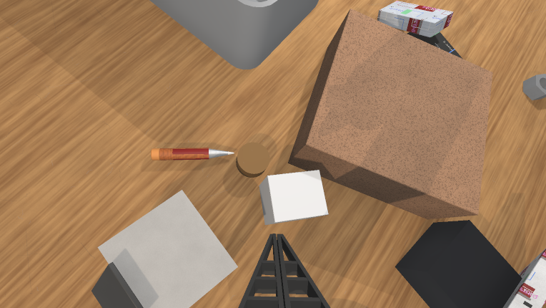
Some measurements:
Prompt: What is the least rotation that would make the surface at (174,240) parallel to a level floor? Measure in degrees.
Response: 0°

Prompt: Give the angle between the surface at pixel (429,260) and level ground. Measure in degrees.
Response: 90°

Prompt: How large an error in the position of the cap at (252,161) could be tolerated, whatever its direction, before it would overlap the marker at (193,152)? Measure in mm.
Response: 5 millimetres

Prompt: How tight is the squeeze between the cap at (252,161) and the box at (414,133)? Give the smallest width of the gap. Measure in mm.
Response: 29 millimetres

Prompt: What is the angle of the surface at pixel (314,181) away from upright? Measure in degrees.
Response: 90°

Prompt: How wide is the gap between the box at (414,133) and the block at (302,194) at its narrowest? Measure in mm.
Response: 15 millimetres

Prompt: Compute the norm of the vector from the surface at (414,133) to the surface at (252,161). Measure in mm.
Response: 201 millimetres

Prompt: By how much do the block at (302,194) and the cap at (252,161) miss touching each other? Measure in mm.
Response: 12 millimetres

